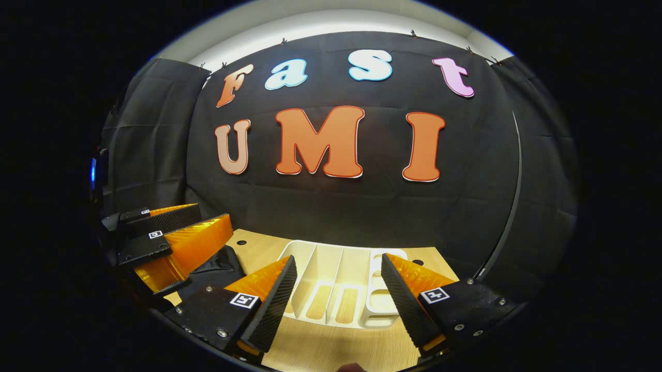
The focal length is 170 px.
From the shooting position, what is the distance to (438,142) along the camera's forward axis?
0.482 m

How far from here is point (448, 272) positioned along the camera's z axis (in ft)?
1.432

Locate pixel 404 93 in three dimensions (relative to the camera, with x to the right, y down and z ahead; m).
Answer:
(0.256, -0.393, 0.457)

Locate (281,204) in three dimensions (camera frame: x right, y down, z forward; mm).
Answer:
(-231, 69, 731)

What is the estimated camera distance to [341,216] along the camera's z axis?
673 millimetres

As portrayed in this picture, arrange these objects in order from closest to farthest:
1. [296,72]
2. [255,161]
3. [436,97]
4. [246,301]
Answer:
[246,301], [436,97], [296,72], [255,161]

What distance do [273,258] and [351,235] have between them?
1.159ft

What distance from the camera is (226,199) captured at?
2.733ft

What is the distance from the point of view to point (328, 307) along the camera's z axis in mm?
348

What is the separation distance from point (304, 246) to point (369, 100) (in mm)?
585

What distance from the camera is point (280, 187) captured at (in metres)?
0.703

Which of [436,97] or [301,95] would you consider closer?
[436,97]

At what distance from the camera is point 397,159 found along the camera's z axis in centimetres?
54.2

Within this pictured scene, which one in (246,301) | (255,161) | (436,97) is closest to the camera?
(246,301)

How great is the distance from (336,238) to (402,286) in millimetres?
654

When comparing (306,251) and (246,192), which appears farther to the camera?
(246,192)

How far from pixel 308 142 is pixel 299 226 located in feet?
1.384

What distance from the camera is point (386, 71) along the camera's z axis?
0.442 meters

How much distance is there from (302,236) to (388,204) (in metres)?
0.433

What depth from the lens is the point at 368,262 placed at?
396 mm

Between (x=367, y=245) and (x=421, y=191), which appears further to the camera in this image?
(x=367, y=245)

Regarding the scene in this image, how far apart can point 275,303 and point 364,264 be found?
0.399m

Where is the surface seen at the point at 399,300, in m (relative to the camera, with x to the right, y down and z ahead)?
(0.047, 0.087, 0.086)
